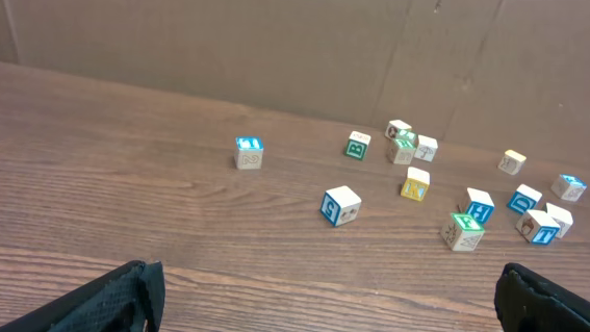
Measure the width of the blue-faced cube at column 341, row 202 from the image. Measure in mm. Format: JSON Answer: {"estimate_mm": 42}
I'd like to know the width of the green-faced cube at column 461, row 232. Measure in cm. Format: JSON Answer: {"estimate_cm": 3.9}
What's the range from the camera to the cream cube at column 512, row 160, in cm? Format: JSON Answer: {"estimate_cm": 58.2}
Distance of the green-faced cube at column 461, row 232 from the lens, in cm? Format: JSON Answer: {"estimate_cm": 37.2}
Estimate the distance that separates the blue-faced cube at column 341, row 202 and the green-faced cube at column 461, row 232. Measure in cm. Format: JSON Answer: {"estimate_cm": 13.7}
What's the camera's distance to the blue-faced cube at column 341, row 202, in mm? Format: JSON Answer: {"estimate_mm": 366}
